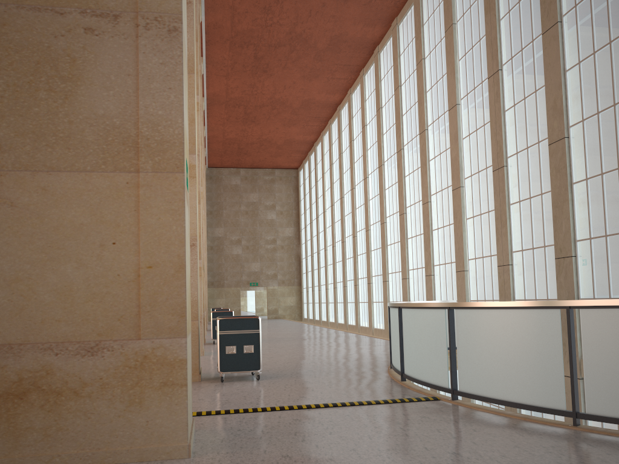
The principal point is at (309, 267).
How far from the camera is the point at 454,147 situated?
22.7m

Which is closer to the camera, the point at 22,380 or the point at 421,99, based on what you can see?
the point at 22,380

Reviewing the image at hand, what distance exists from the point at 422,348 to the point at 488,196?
11437 millimetres

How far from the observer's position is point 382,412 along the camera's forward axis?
8813mm

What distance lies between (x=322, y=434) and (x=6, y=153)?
542cm

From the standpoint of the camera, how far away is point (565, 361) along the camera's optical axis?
15811mm

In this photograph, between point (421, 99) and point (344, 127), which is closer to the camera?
point (421, 99)

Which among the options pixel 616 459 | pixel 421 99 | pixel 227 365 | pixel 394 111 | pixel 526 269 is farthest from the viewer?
pixel 394 111

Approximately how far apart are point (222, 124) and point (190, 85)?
34.0 m

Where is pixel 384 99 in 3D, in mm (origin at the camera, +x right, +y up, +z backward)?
(4477, 10024, -32079)

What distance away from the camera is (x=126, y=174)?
665cm

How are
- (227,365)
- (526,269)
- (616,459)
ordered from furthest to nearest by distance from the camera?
(526,269) > (227,365) > (616,459)

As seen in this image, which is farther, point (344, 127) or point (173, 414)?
point (344, 127)

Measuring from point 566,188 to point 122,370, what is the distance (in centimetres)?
1388

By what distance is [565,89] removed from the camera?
51.7ft

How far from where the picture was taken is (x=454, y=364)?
31.4 ft

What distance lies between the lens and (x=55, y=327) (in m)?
6.38

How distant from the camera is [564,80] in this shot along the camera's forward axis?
51.8 ft

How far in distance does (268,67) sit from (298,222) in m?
28.1

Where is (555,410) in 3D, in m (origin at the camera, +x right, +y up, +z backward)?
(3.52, -2.06, -7.67)

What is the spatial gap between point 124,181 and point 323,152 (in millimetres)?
43199

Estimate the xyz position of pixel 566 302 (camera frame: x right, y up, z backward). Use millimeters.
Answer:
(3612, -498, -7531)

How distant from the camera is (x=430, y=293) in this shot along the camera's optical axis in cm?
2540
